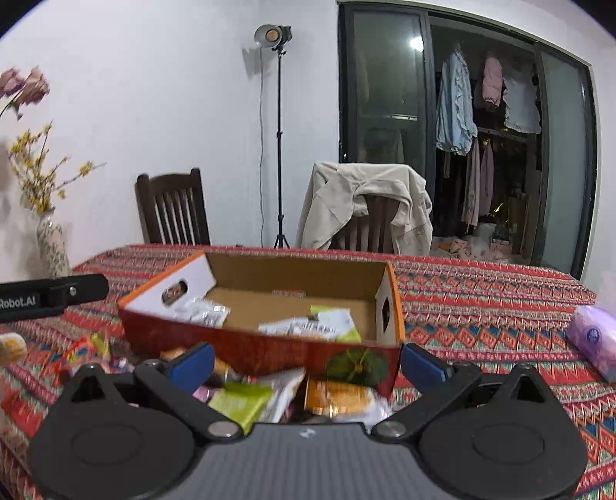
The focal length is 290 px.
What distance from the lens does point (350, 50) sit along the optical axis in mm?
1550

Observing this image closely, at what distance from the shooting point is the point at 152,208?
88.8 cm

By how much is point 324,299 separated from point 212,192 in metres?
1.112

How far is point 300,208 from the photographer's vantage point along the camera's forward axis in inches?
75.09

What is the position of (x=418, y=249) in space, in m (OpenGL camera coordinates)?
(0.471, 0.121, -1.168)

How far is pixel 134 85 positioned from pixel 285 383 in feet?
3.553

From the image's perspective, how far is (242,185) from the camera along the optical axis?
63.99 inches

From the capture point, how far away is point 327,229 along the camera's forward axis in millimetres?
1192

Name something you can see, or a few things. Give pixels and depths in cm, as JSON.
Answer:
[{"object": "box", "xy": [262, 346], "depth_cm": 25.9}]

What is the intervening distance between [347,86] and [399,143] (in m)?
0.562

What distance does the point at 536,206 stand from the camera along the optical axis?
2.636 m

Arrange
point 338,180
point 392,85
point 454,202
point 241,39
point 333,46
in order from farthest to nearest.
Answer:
1. point 454,202
2. point 392,85
3. point 333,46
4. point 241,39
5. point 338,180

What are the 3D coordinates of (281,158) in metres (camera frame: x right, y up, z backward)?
(-0.182, 0.783, -1.760)

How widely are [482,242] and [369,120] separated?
2252mm

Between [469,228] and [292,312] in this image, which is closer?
[292,312]

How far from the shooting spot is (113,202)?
747 mm

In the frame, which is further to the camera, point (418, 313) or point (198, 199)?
point (198, 199)

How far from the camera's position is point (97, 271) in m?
0.592
